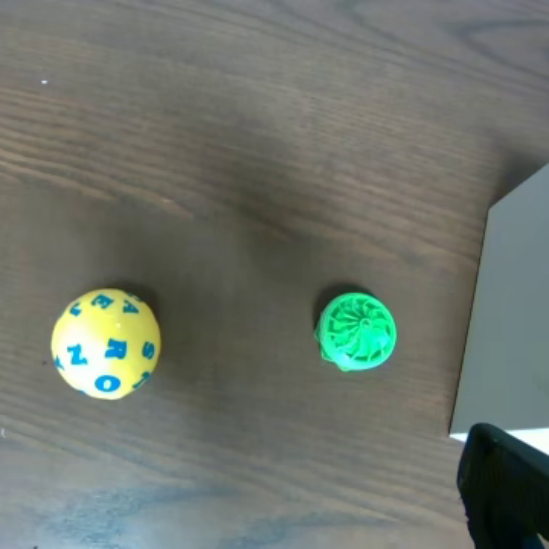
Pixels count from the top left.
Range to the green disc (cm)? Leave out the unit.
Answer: 32.7
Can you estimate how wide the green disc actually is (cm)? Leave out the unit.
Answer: 5.2
